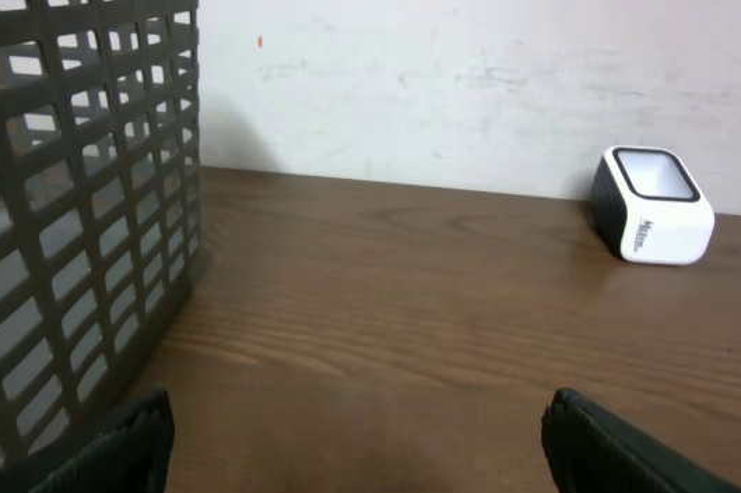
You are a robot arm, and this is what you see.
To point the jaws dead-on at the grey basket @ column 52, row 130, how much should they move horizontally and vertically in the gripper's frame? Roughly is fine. left 13 cm, up 4 cm
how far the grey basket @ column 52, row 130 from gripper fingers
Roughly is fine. 18 cm
